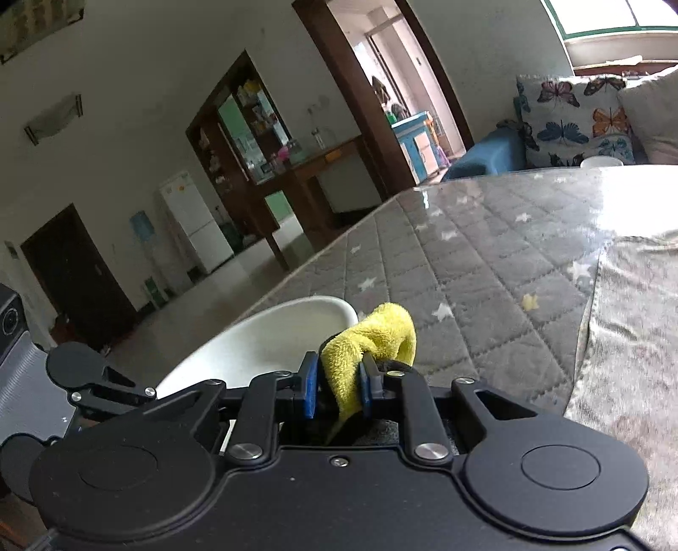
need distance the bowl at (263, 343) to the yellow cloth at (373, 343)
Roughly 19.6 centimeters
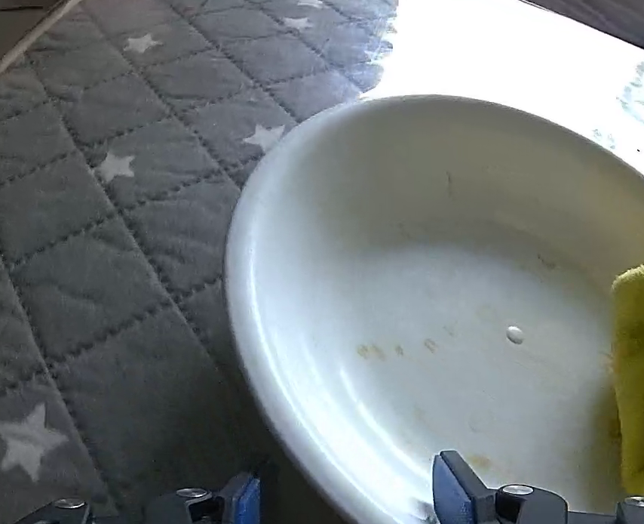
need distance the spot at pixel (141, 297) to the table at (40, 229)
Roughly 6.1 centimeters
